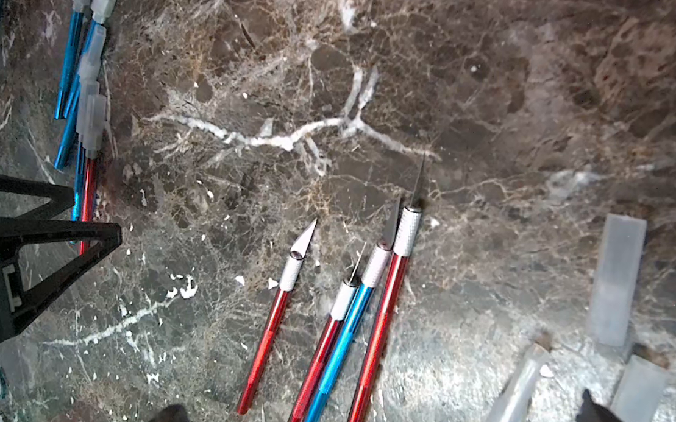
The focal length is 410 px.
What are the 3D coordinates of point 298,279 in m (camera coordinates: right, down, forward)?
(-0.020, 0.035, 0.234)

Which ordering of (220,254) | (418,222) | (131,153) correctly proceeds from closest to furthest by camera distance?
1. (418,222)
2. (220,254)
3. (131,153)

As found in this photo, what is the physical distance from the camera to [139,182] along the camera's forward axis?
324 mm

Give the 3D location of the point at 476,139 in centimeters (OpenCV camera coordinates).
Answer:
(5.7, -2.7, 16.0)

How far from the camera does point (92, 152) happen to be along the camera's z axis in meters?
0.345

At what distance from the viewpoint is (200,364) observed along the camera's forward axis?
305mm

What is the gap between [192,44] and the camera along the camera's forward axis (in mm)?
263

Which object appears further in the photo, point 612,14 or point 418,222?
point 418,222

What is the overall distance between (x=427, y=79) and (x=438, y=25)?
21 mm

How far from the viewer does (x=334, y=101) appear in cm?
20.1

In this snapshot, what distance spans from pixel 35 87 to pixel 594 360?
497 mm

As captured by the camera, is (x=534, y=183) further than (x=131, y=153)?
No

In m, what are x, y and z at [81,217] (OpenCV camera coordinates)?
(-0.215, 0.003, 0.373)

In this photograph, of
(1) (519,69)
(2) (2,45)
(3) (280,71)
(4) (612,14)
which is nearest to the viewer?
(4) (612,14)

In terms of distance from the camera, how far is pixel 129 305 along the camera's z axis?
357mm

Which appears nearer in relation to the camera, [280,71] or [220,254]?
[280,71]

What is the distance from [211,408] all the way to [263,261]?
122 millimetres

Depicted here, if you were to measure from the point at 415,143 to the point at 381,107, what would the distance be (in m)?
0.023

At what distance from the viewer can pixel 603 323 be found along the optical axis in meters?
0.130

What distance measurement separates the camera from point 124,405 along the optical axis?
38.5 centimetres

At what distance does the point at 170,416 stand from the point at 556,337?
13.3cm

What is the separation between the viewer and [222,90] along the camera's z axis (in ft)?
0.826

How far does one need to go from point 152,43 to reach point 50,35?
0.163 m
